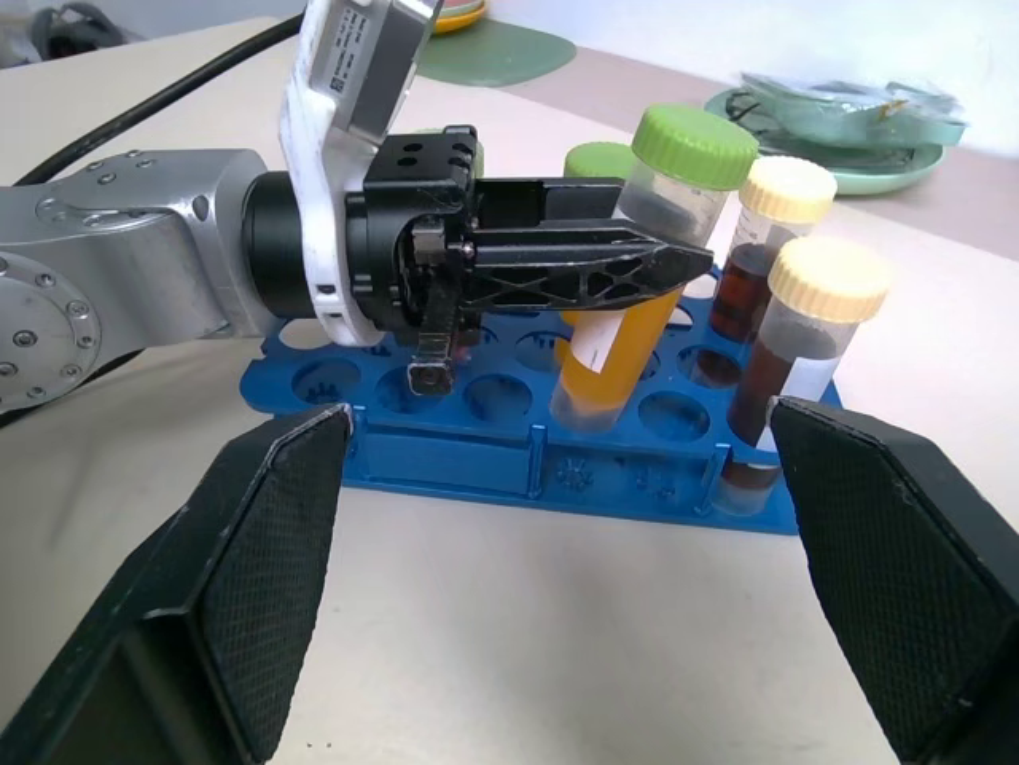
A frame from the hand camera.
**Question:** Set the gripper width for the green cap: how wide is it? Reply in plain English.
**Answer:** Just about 1.3 inches.

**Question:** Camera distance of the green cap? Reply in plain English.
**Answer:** I'd estimate 6.6 inches.

